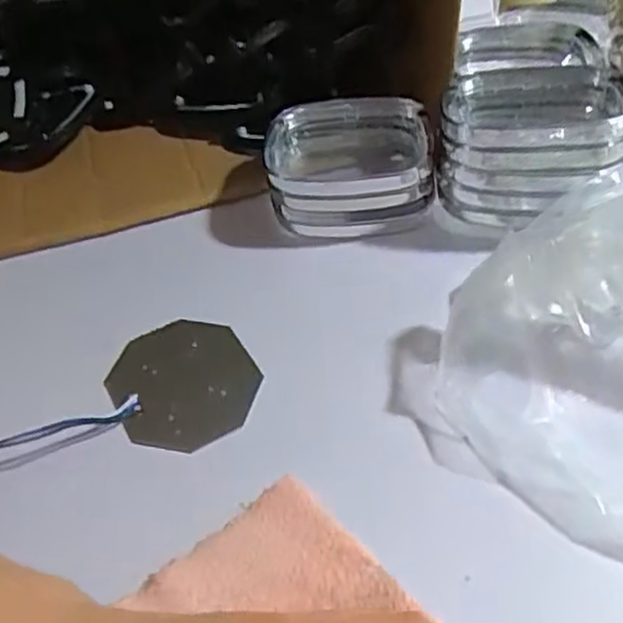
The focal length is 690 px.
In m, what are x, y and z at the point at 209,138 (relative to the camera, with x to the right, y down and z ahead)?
(-0.084, -0.143, 0.571)

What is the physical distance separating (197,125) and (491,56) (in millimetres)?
263

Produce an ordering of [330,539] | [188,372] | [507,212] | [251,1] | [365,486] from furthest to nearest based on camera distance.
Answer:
[251,1] > [507,212] > [188,372] > [365,486] > [330,539]

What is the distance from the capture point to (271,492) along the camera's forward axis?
0.343 m

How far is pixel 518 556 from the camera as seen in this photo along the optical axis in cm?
32.3

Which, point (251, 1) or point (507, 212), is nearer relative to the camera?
point (507, 212)

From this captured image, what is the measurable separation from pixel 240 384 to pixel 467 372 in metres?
0.127

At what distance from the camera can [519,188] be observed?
0.434 meters

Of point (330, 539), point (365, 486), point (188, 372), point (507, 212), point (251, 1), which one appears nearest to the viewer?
point (330, 539)

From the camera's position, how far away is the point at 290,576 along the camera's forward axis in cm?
30.9

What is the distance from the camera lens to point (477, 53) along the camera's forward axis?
596 millimetres

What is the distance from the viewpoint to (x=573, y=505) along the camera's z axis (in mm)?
322

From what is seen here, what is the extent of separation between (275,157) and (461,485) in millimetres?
252

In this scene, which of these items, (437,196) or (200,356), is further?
(437,196)

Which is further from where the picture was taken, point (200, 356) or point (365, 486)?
point (200, 356)

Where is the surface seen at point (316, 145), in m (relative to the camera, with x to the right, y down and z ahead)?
(0.004, -0.127, 0.527)

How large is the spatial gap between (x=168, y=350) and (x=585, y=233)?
9.69 inches

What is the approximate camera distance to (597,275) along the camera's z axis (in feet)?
1.239

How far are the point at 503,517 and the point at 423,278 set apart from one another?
0.552 ft

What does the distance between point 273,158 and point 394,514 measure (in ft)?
0.827

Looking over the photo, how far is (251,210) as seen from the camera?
508 millimetres

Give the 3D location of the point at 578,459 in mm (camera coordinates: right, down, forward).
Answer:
(129, 72, 336)

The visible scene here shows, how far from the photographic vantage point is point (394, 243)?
481 millimetres
